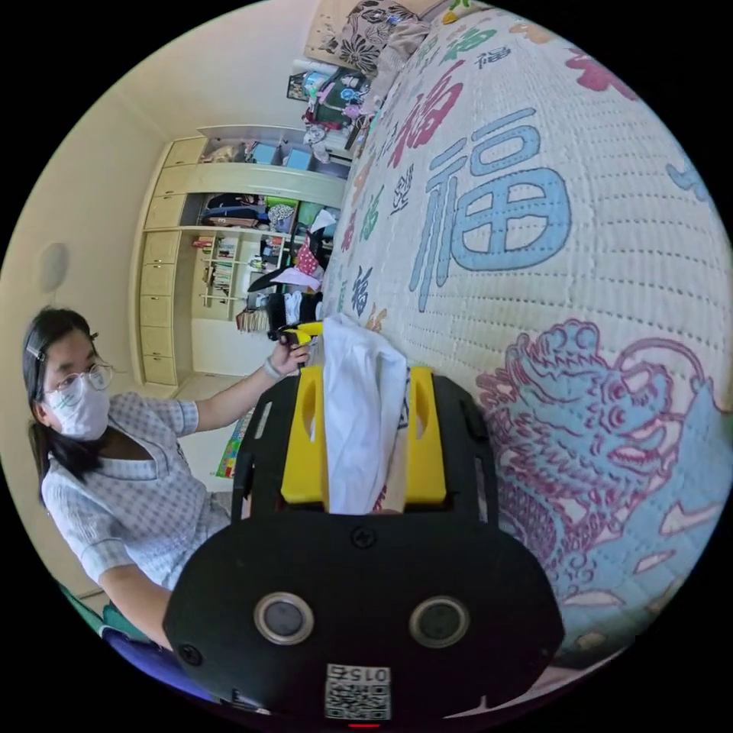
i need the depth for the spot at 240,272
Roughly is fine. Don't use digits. Two hundred ten centimetres.
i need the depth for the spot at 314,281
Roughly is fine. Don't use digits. One hundred twenty-three centimetres.
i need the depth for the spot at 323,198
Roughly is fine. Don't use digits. One hundred sixty-eight centimetres.
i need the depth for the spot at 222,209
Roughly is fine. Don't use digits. One hundred forty-nine centimetres.
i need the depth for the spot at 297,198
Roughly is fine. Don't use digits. One hundred sixty-one centimetres.
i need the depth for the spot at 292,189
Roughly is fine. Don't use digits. One hundred fifty-five centimetres.
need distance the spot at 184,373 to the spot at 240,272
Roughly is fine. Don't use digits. One hundred forty-eight centimetres.
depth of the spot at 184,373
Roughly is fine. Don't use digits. Two hundred twenty centimetres.
